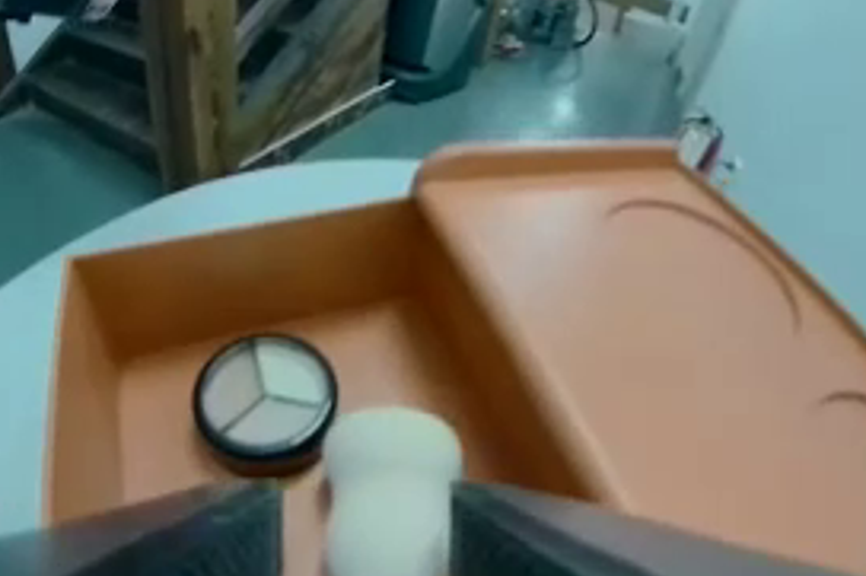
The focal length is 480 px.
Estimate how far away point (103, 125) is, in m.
1.580
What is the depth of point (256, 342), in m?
0.172
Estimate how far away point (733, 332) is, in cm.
13.3
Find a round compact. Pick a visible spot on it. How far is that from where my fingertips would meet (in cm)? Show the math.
Where the fingertips would meet: pixel (342, 469), depth ≈ 10.7 cm
Round compact: pixel (265, 405), depth ≈ 15.3 cm
Ahead = object depth - fingertip depth = 15.3 - 10.7 = 4.6 cm
Right of the fingertips ≈ -2.9 cm
Down from the fingertips ≈ 0.1 cm
Straight-line distance = √(ahead² + right² + down²) = √(4.6² + (-2.9)² + 0.1²) = 5.4 cm
